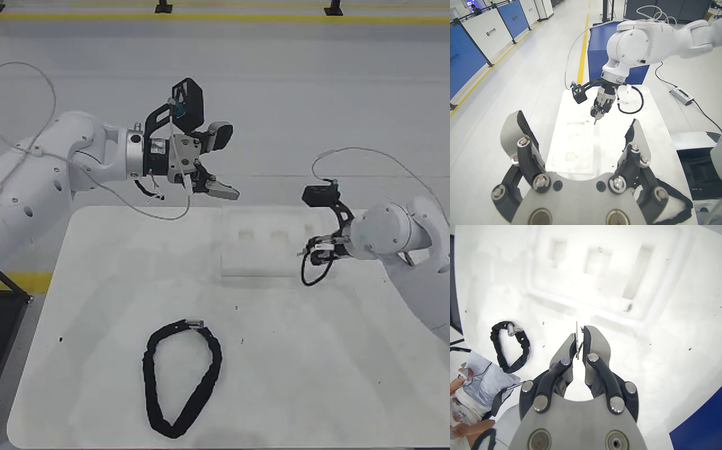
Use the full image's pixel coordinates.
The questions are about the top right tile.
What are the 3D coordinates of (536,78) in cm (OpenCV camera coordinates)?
(-86.5, -70.0, 198.3)

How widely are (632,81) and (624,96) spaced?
0.194 meters

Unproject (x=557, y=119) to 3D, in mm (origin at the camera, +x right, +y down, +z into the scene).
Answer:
(-133, 27, 582)

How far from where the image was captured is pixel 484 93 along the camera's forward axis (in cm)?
195.5

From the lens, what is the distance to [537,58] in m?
2.494

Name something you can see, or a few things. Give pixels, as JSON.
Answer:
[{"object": "chain", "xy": [687, 202]}]

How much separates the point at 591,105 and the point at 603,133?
201mm

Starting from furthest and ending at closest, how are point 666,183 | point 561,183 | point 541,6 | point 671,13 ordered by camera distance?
point 541,6 > point 671,13 > point 666,183 > point 561,183

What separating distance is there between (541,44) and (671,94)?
138.93 inches

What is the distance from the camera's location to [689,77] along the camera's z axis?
4.944ft

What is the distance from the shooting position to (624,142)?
489 mm

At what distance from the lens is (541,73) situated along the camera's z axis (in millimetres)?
2077

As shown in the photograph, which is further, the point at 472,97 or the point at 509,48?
the point at 509,48

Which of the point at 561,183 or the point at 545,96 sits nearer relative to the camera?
the point at 561,183

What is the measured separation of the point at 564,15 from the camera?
505.2 cm

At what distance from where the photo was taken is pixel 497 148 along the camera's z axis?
1.212 m

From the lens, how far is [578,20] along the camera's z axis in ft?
13.166

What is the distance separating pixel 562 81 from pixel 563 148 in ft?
5.104
